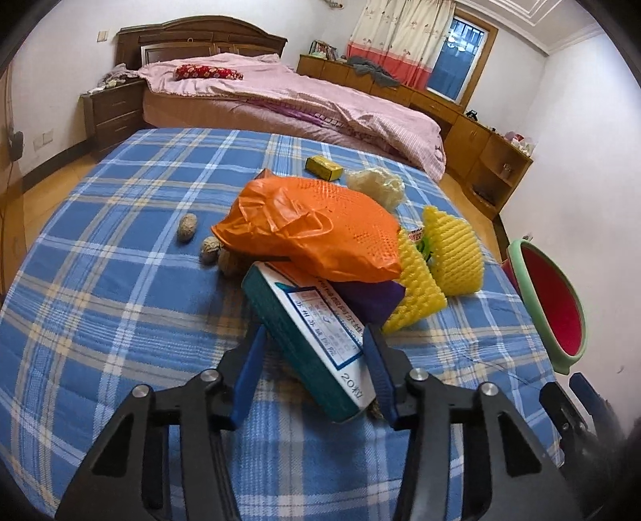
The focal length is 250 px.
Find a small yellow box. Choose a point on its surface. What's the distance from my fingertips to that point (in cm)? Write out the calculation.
Where the fingertips would meet: at (317, 329), depth ≈ 13.1 cm
Small yellow box: at (319, 165), depth ≈ 29.2 cm
Forward = object depth - fingertip depth = 29.2 - 13.1 = 16.1 cm
Right of the fingertips ≈ 0.3 cm
Down from the fingertips ≈ -15.9 cm
Total distance = √(forward² + right² + down²) = √(16.1² + 0.3² + (-15.9)²) = 22.6 cm
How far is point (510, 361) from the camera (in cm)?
16.8
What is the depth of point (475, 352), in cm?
17.0
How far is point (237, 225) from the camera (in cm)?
12.1
